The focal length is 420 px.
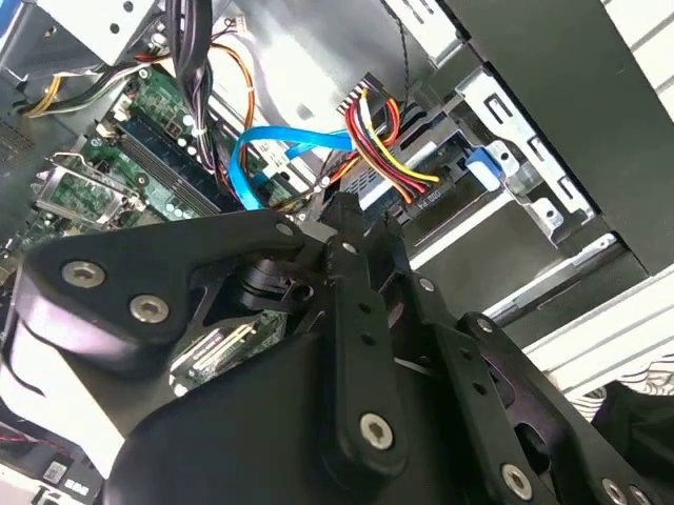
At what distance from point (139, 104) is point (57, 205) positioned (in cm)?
11.2

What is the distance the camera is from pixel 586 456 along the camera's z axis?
0.268ft

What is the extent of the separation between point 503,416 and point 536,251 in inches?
6.78

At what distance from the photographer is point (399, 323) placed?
0.381ft

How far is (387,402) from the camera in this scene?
0.069 meters

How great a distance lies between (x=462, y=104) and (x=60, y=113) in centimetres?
30.9

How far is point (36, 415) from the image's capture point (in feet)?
0.248

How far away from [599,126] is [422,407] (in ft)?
0.429

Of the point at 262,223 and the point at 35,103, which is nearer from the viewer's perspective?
the point at 262,223

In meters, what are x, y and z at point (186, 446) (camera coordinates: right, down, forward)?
(-0.020, 0.026, 0.056)

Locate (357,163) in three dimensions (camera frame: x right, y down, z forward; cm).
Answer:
(1.4, -5.5, 26.6)

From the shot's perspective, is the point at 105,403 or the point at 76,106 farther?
the point at 76,106

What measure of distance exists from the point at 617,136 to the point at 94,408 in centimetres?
18.0

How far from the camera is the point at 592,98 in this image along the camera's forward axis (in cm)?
14.7

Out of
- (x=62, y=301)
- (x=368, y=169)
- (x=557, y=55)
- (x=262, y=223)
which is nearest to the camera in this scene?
(x=62, y=301)

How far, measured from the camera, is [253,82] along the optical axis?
0.315 metres

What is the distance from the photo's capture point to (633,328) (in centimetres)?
41.4

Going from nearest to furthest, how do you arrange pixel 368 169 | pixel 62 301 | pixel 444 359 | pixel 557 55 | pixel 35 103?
pixel 62 301 < pixel 444 359 < pixel 557 55 < pixel 368 169 < pixel 35 103

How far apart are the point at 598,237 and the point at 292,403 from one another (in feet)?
0.543

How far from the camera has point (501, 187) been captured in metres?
0.187

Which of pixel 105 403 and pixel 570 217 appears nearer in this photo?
pixel 105 403

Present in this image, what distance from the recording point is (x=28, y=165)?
11.45 inches

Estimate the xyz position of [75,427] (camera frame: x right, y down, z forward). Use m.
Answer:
(-0.043, 0.029, 0.068)
